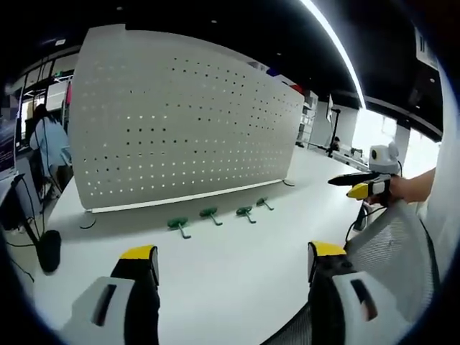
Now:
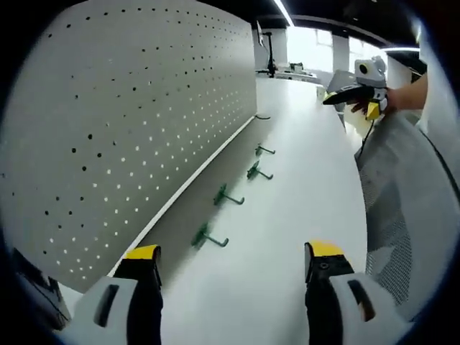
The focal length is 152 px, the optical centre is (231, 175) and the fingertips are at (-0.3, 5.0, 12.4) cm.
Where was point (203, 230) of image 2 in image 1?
[181, 223]
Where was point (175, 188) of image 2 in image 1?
[184, 194]
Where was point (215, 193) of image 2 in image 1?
[205, 209]
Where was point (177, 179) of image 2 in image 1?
[189, 188]
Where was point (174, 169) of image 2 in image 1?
[190, 181]
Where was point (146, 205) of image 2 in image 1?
[160, 188]
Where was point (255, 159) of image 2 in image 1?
[252, 206]
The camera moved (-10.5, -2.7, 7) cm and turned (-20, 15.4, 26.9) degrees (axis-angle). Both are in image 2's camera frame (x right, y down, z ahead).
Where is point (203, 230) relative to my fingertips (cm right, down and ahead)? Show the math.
Same point in image 1: (181, 223)
Lens distortion: small
Corrected for the turn = (181, 223) rotated by (20, -15.4, -26.9) degrees = (155, 200)
Shift in x = 155 - 203 = -48 px
Pixels from centre = 155 - 231 = -76 px
Depth = (focal length × move right - pixels from centre × move ahead) / shift = (152 × (-10.5) - (-76) × 7) / (-48) = (-1596 - (-532)) / (-48) = -1064 / (-48) = 22.2 cm
Right of the camera ≈ -4.3 cm
Down from the camera ≈ 8.5 cm
Offset = (right, down, depth) - fingertips = (-4.3, 8.5, 22.2) - (-0.3, 5.0, 12.4) = (-4.0, 3.5, 9.8) cm
Would closing now pinch that exact spot? no
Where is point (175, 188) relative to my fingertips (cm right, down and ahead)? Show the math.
Same point in image 1: (184, 194)
Lens distortion: small
Corrected for the turn = (184, 194) rotated by (20, -15.4, -26.9) degrees = (139, 173)
Shift in x = 139 - 175 = -36 px
Pixels from centre = 139 - 231 = -92 px
Depth = (focal length × move right - pixels from centre × move ahead) / shift = (152 × (-10.5) - (-92) × 7) / (-36) = (-1596 - (-644)) / (-36) = -952 / (-36) = 26.4 cm
Right of the camera ≈ -10.2 cm
Down from the camera ≈ 2.4 cm
Offset = (right, down, depth) - fingertips = (-10.2, 2.4, 26.4) - (-0.3, 5.0, 12.4) = (-9.9, -2.6, 14.0) cm
Would closing now pinch that exact spot? no
